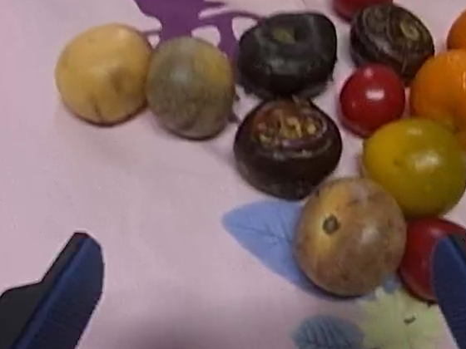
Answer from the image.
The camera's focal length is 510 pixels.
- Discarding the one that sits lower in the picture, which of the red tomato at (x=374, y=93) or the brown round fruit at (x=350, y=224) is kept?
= the red tomato
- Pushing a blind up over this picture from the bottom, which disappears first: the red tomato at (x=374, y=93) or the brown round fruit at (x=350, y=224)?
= the brown round fruit
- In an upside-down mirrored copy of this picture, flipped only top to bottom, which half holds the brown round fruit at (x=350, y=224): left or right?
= right
